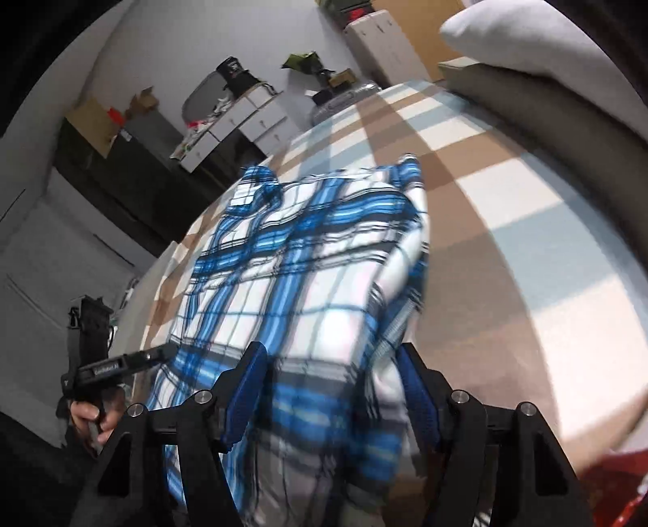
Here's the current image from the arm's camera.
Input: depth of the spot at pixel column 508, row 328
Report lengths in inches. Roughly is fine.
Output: 4 inches.
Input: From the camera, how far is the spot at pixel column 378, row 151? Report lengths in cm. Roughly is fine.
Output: 27 centimeters.
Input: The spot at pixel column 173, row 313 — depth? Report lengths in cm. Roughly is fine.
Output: 36 centimeters.
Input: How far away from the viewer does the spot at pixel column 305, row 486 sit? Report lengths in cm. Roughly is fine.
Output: 9 centimeters.
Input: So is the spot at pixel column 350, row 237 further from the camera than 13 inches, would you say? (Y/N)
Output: N.
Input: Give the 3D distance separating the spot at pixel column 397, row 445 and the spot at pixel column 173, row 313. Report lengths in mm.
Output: 402 millimeters.
